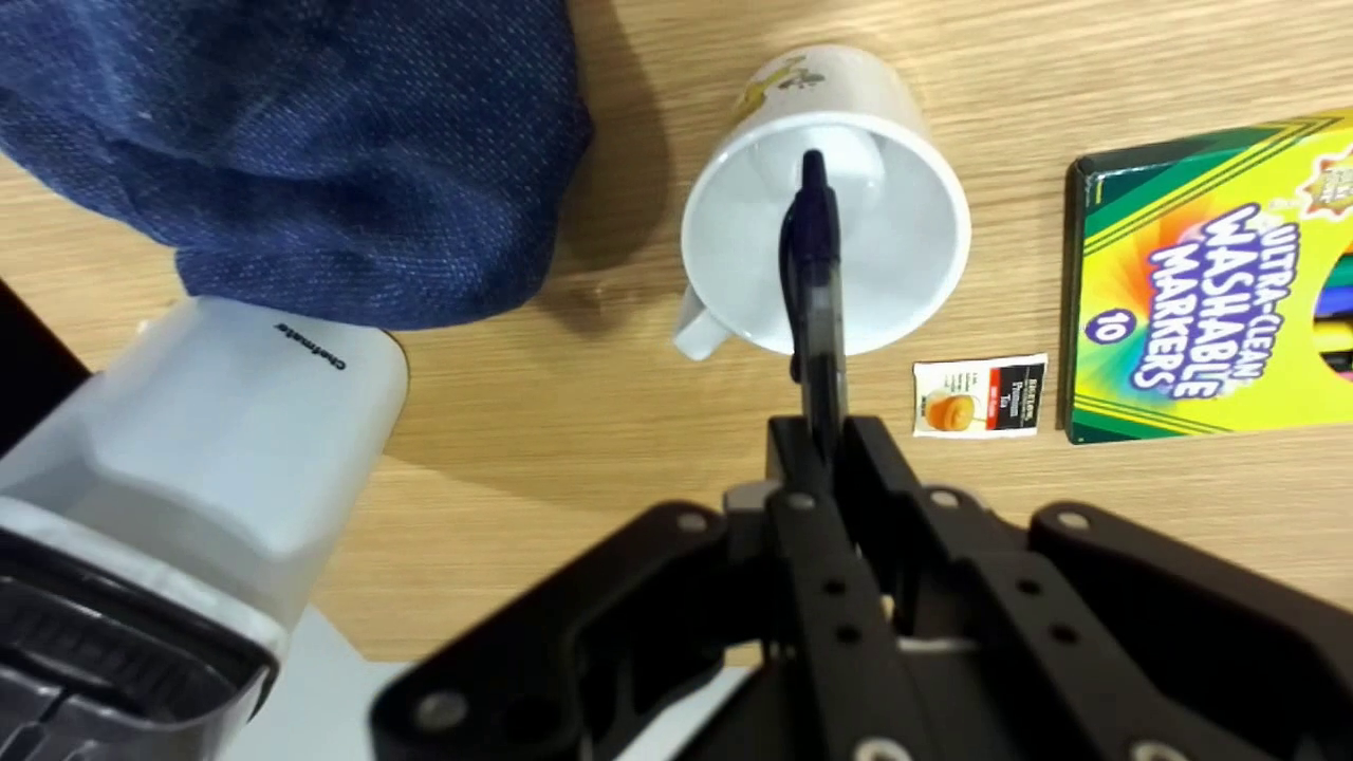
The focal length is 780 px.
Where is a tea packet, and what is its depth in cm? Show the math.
Position in the image: (980, 397)
Edges: (915, 402), (1039, 394)
Apparent span = sqrt((1039 - 915)^2 + (402 - 394)^2) = 124 px
Physical span: about 6.3 cm
Distance = focal length * physical span / apparent span = 780 * 6.3 / 124 = 39.6 cm
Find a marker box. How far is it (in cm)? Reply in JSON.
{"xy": [1194, 295], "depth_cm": 34.1}
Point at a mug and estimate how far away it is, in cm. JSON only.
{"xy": [919, 231], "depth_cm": 26.4}
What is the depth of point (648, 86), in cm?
31.4
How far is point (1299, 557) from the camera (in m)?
0.47
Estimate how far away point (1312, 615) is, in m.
0.10
